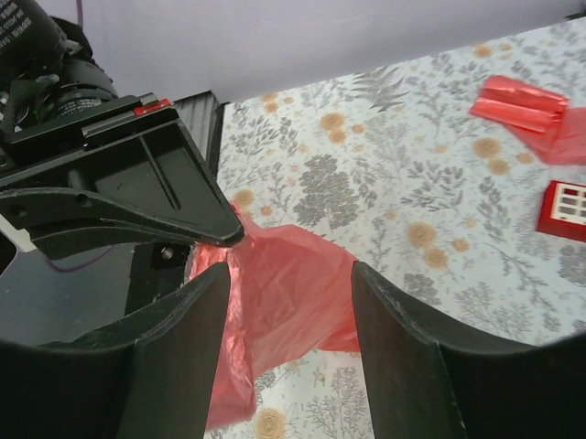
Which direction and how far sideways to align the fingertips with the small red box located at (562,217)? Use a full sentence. I need to move sideways to line up with the small red box, and the move is 0.335 meters to the right.
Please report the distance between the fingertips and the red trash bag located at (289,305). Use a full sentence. The distance from the fingertips to the red trash bag located at (289,305) is 0.052 meters.
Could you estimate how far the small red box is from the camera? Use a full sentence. The picture puts the small red box at a depth of 0.441 meters.
